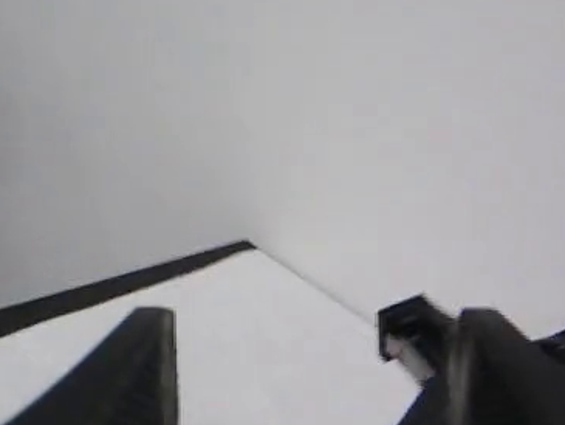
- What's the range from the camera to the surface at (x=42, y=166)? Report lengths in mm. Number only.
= 1236
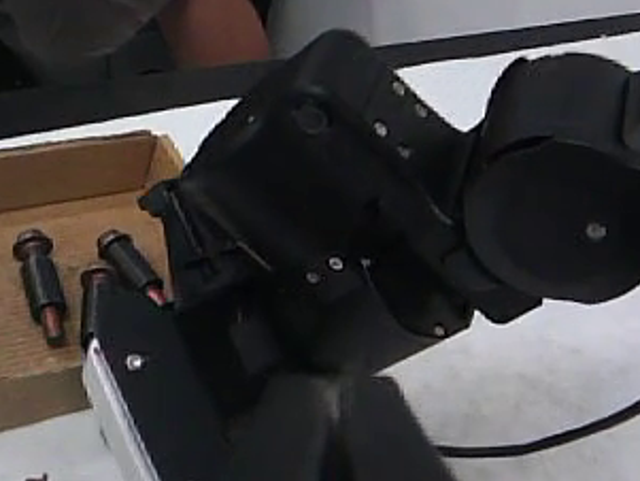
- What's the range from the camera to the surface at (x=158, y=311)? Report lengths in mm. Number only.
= 355
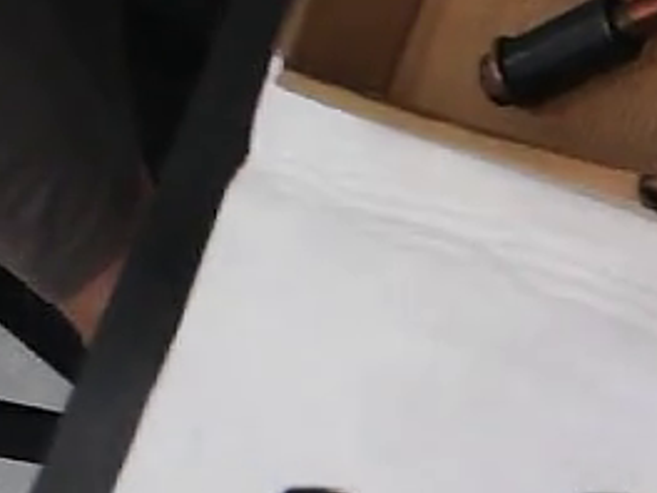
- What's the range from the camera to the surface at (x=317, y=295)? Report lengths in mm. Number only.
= 388
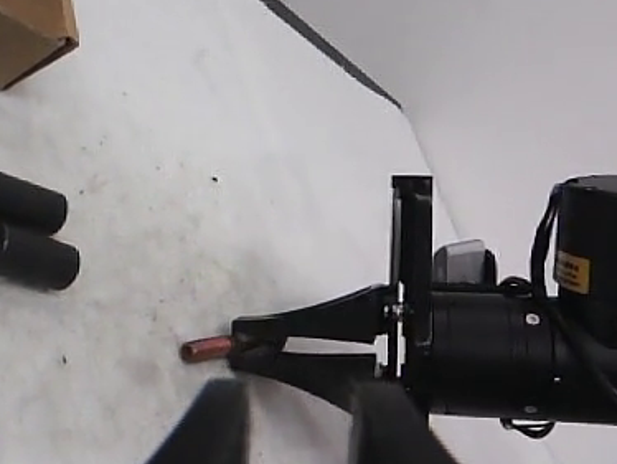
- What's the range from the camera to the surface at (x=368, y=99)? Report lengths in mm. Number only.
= 828
